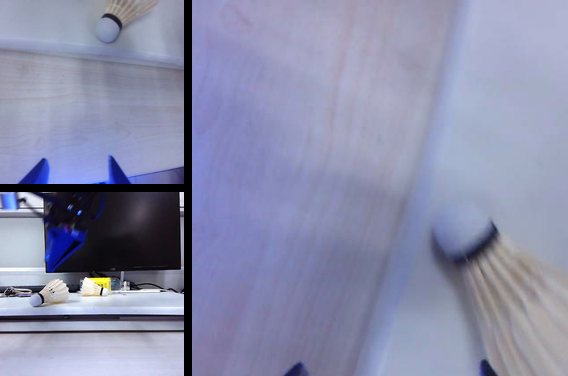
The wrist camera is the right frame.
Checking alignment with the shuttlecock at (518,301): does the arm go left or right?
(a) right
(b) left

a

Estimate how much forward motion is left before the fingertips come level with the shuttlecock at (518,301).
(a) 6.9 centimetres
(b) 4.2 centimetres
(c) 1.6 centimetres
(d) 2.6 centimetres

a

